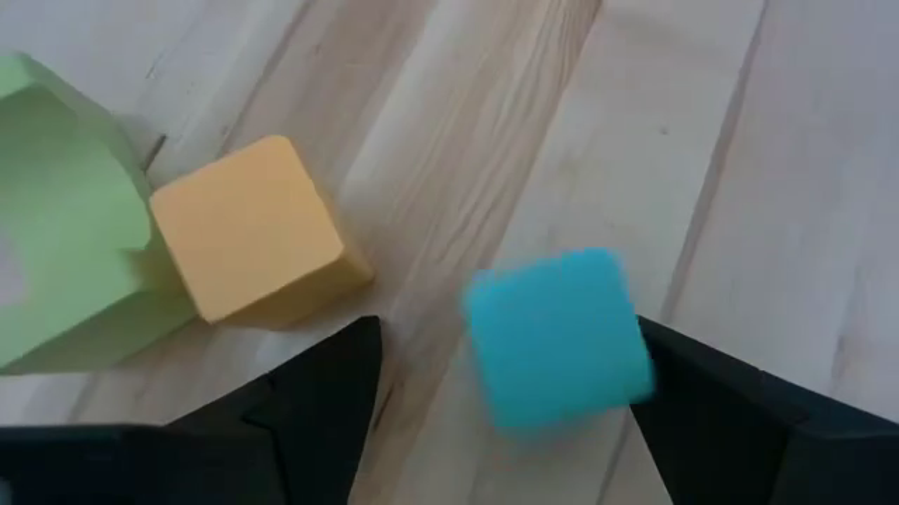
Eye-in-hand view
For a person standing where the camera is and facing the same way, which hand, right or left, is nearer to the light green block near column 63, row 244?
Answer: Left
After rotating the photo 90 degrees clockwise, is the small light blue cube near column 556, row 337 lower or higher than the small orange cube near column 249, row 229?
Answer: Lower
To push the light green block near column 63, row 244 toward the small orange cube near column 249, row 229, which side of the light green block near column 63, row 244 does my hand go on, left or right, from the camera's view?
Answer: Left
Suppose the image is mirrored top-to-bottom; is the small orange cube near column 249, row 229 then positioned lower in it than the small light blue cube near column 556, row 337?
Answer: Yes
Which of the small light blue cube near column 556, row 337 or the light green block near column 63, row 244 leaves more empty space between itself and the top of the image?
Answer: The small light blue cube
